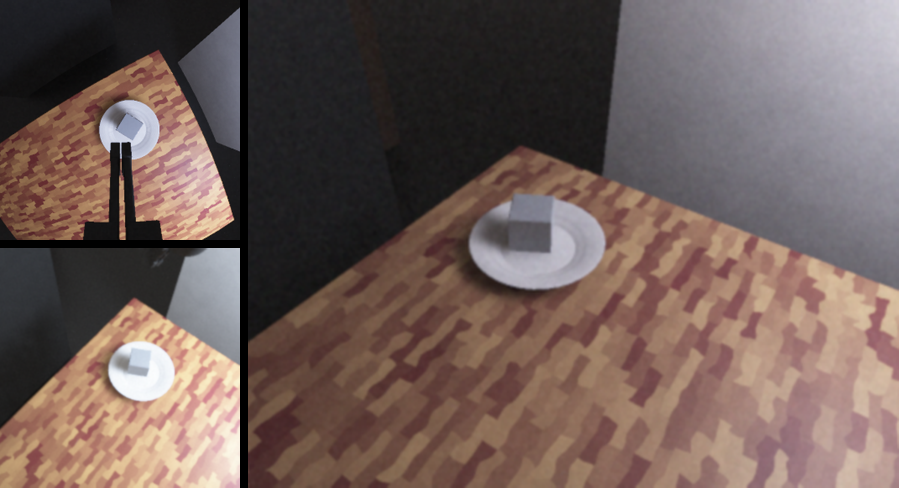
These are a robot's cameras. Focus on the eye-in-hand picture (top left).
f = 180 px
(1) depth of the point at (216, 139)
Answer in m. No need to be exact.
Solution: About 1.20 m
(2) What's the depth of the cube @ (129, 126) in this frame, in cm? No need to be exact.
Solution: About 42 cm
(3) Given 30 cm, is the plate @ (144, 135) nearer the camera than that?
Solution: No
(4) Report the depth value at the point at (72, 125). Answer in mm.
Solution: About 479 mm
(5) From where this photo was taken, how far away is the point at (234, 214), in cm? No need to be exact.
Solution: About 125 cm
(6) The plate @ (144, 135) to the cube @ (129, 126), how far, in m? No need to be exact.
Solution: About 0.07 m
